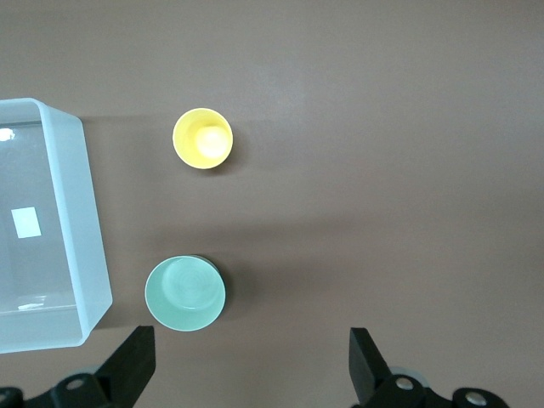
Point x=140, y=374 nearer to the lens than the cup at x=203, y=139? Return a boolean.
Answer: true
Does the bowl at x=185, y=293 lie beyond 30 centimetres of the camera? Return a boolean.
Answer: true
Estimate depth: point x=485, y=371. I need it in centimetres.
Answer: about 57.8 centimetres
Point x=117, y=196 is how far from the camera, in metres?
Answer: about 0.518 metres
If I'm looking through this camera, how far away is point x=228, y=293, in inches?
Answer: about 21.5 inches
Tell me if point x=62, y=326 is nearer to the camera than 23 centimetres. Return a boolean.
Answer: false
